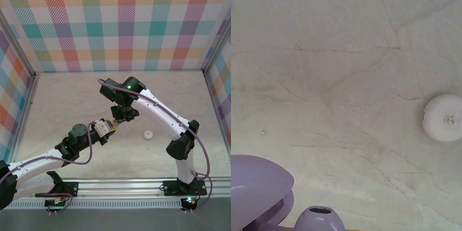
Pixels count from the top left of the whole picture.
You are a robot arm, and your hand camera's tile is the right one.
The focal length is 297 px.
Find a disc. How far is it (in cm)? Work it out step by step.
Position in the image: (447, 116)
Edge pixels: (447, 94), (447, 141)
Apparent span = 141 - 94 = 47 px
Real span ~ 4.8 cm
Distance = focal length * real span / apparent span = 297 * 4.8 / 47 = 30.3 cm
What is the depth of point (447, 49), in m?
0.292
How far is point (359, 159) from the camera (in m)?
0.322
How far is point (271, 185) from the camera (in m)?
0.084
